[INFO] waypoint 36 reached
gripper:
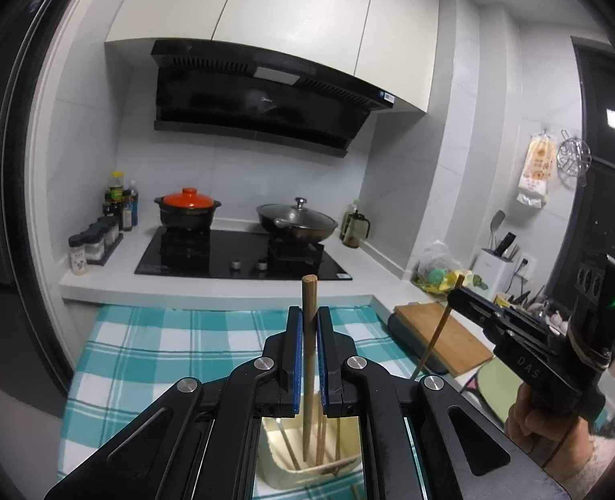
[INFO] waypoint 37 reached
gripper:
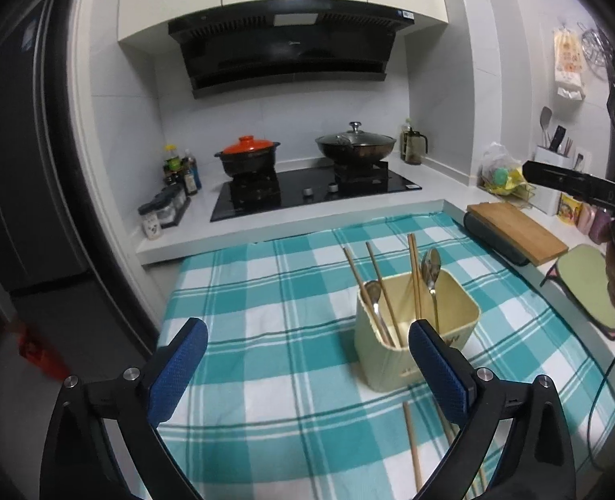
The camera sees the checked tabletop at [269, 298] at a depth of 52.1 centimetres.
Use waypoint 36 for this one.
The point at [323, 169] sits 121.6 centimetres from the camera.
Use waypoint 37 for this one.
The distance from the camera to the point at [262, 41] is 69.6 centimetres.
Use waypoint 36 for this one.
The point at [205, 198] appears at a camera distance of 82.6 centimetres.
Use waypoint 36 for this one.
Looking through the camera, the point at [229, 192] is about 110.4 centimetres away.
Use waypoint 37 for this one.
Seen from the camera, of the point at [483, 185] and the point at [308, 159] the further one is the point at [308, 159].
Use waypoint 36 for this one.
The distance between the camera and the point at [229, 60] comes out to 58.6 centimetres.
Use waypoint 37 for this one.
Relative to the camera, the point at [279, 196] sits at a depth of 84.8 centimetres.
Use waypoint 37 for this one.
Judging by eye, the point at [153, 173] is 83.0 centimetres from the camera.
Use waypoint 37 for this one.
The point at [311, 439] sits 27.2 centimetres from the camera.
